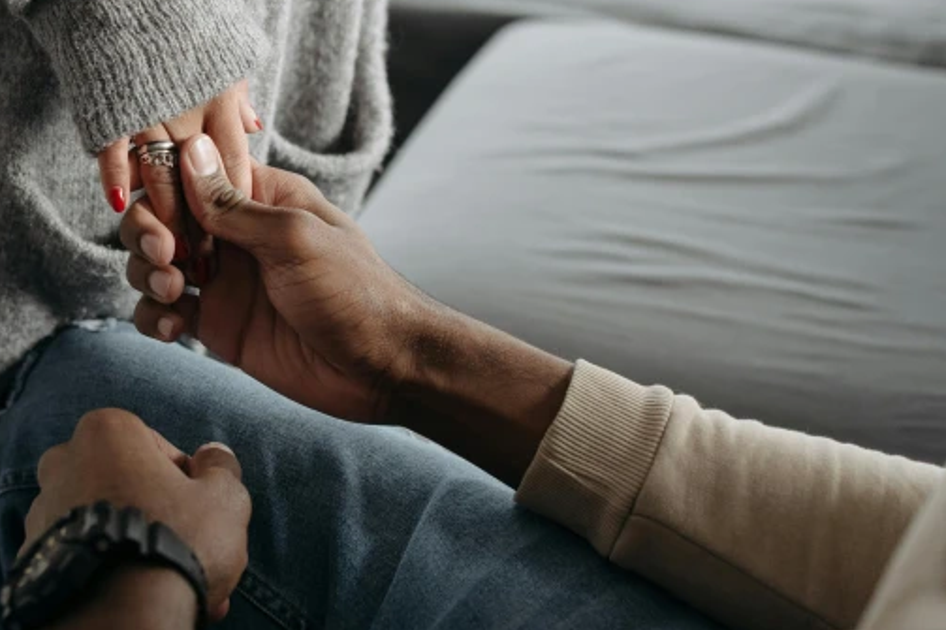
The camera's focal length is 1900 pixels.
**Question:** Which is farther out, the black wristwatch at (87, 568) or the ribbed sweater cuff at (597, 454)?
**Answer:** I'd go with the ribbed sweater cuff.

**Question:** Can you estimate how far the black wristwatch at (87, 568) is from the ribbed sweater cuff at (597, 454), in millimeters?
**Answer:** About 297 millimeters, straight-line.

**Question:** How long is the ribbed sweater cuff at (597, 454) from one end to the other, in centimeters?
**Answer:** Roughly 8.4 centimeters at its longest.

